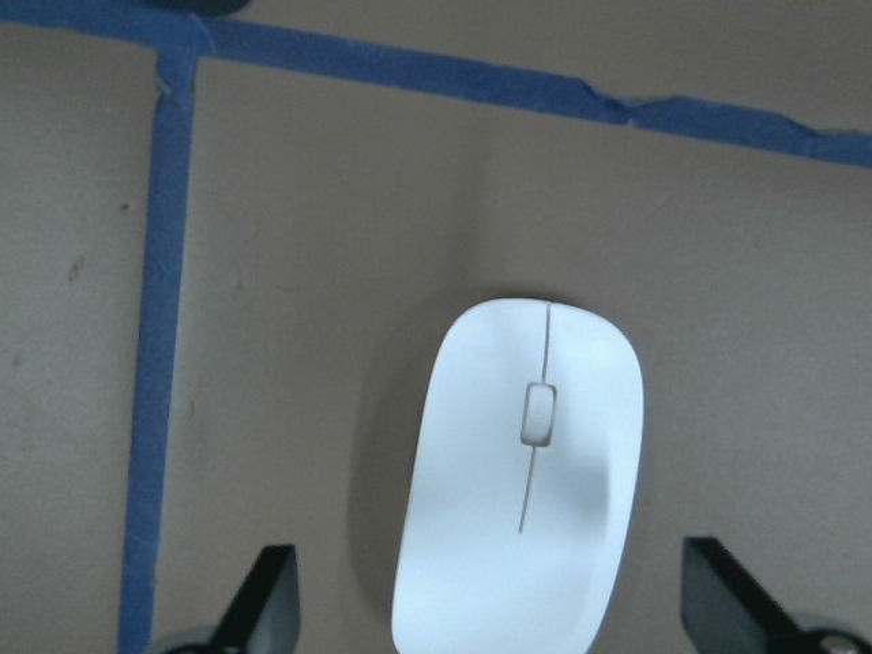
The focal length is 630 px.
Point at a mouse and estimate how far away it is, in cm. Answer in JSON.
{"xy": [525, 470], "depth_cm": 16.2}
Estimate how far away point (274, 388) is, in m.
0.178
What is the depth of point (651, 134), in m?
0.168
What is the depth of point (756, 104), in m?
0.167
